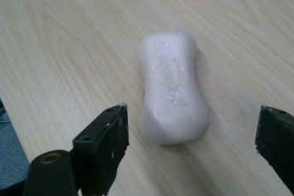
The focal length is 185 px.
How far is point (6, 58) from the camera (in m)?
0.178
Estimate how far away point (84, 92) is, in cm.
16.4
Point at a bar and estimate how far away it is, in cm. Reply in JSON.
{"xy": [173, 93], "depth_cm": 12.9}
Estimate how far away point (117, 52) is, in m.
0.178
